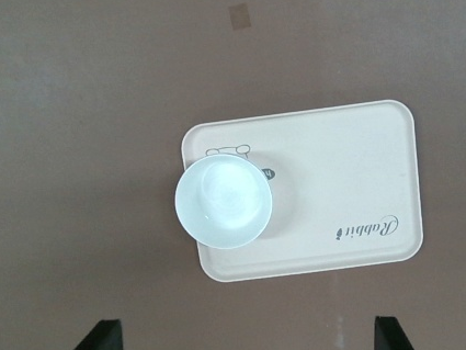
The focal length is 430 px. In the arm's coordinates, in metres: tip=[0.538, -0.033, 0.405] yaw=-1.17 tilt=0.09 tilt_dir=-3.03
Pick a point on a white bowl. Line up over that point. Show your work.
White bowl: pixel (224, 193)
Going straight down, the gripper lands at: (277, 158)
Offset right in the picture ≈ -0.072 m
Offset up in the picture ≈ -0.043 m
Picture right, in the arm's axes = (cos(yaw), sin(yaw)) = (cos(-1.17), sin(-1.17)) = (0.390, -0.921)
Picture up, in the arm's axes = (-sin(yaw), cos(yaw)) = (0.921, 0.390)
Move = offset right × picture right + offset up × picture up = -0.072 × (0.390, -0.921) + (-0.043) × (0.921, 0.390) = (-0.068, 0.050) m
Target = tip + move = (0.538, -0.033) + (-0.068, 0.050) = (0.470, 0.017) m
Distance to move = √((-0.068)² + 0.050²) = 0.084 m
Already lined up (within 0.02 m)? 0.084 ≥ 0.02, so no
